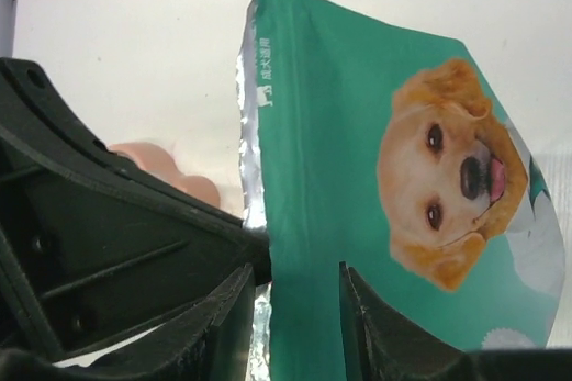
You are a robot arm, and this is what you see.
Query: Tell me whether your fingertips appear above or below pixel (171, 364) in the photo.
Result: Above
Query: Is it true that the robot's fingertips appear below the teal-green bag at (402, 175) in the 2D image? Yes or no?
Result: Yes
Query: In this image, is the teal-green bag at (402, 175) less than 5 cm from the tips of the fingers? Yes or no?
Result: No
